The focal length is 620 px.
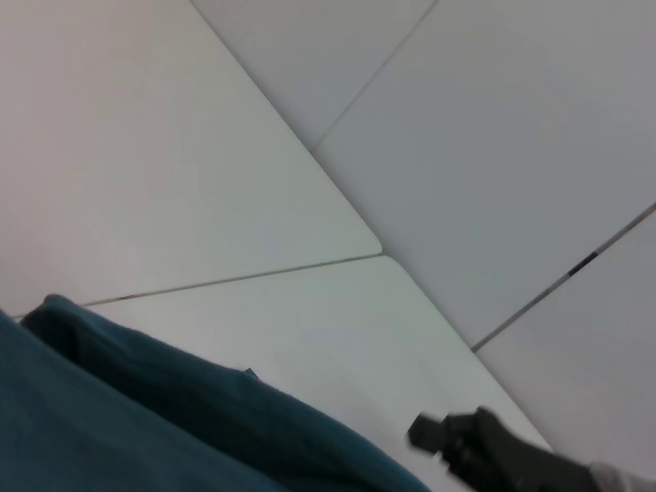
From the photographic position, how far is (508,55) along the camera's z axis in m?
0.784

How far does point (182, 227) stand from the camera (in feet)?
2.010

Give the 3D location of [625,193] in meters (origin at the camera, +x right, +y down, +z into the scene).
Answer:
(0.348, -0.064, 0.721)

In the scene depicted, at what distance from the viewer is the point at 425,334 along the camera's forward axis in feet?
2.548

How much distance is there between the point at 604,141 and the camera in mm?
730

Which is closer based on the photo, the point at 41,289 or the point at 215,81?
the point at 41,289

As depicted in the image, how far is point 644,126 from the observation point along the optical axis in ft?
2.316

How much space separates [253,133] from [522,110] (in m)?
0.354

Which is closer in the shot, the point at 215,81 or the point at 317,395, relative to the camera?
the point at 317,395

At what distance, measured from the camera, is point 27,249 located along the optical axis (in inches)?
18.42

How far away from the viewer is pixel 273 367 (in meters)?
0.551

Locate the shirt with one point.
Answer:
(113, 410)

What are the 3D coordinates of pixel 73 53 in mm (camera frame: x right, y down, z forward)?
(-277, -220, 706)

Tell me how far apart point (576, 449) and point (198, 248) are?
1.716ft

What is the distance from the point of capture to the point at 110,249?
0.524m

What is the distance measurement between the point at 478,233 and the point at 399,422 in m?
0.310

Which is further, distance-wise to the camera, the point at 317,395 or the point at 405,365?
the point at 405,365

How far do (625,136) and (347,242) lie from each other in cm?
34.8
